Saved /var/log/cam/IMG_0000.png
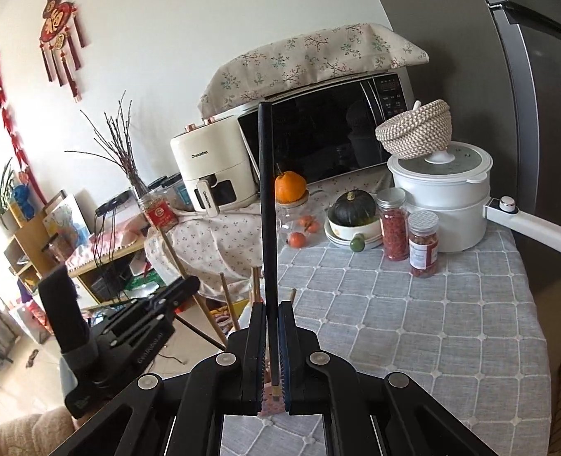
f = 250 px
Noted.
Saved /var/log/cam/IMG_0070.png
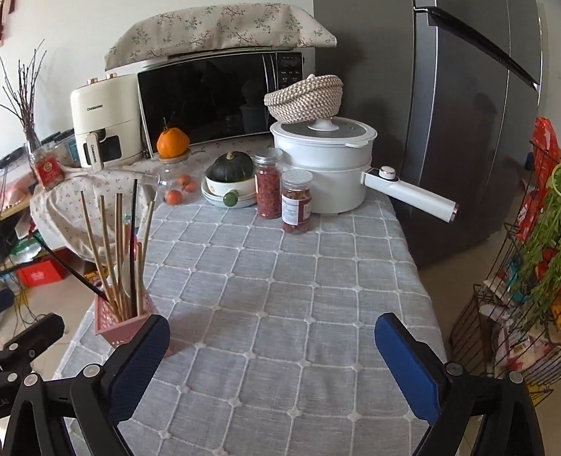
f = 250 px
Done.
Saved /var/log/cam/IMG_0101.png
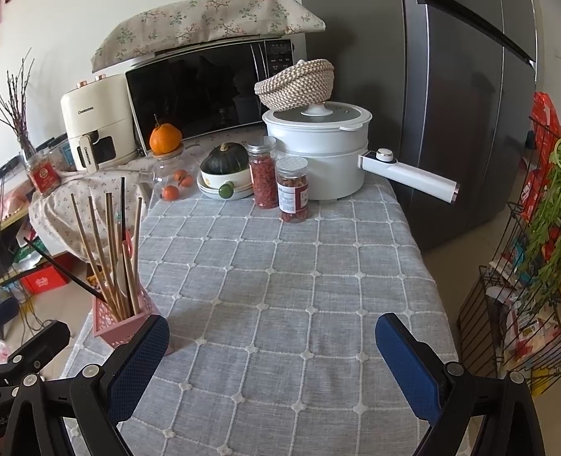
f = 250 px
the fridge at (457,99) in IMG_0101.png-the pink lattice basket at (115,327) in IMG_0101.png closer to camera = the pink lattice basket
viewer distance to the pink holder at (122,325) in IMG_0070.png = 23cm
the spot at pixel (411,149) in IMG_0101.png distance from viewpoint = 54cm
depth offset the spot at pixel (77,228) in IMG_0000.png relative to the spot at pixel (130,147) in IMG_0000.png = 16cm
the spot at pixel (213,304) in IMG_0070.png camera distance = 37cm
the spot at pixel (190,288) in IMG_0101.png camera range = 39cm
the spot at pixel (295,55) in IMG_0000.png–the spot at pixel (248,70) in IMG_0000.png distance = 12cm
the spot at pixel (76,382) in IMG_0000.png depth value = 11cm
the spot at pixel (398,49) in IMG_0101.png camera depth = 44cm
